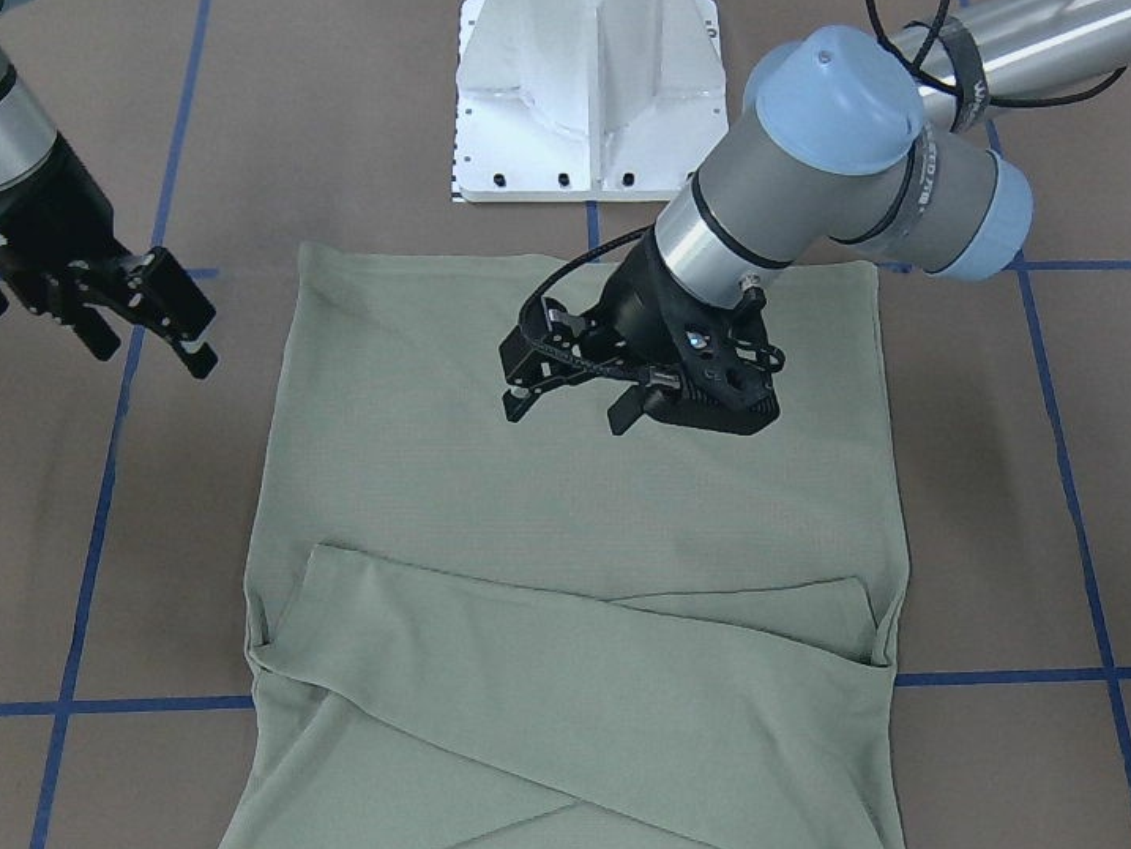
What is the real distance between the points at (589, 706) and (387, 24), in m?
0.760
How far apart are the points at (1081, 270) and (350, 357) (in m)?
0.673
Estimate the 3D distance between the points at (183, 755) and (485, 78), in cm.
67.9
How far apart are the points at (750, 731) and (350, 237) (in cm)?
58.7
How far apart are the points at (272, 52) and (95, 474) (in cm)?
48.4
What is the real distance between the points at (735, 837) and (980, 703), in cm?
22.0
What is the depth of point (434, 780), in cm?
79.6
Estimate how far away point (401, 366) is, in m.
0.941
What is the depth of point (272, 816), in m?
0.770
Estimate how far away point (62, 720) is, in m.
0.811
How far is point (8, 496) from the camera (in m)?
0.882
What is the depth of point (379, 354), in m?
0.949
